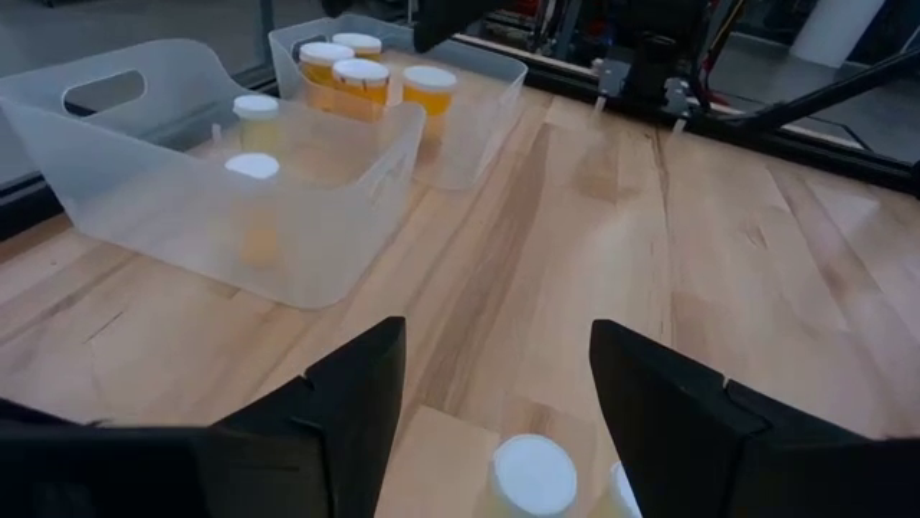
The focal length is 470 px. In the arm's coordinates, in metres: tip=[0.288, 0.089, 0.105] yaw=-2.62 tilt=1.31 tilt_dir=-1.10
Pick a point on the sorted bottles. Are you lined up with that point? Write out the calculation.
Sorted bottles: pixel (360, 79)
Going straight down, the gripper lands: below the picture
Gap right in the picture: about -0.087 m
Gap up in the picture: about 0.298 m
Picture right, in the arm's axes = (cos(yaw), sin(yaw)) = (cos(-2.62), sin(-2.62)) = (-0.867, -0.498)
Picture up, in the arm's axes = (-sin(yaw), cos(yaw)) = (0.498, -0.867)
Move = gap right * picture right + gap up * picture up = -0.087 * (-0.867, -0.498) + 0.298 * (0.498, -0.867) = (0.224, -0.215) m
Target = tip + move = (0.288, 0.089) + (0.224, -0.215) = (0.512, -0.126) m
Distance to move = sqrt(0.224^2 + (-0.215)^2) = 0.310 m
Lined up (within 0.02 m)? 0.310 >= 0.02, so no
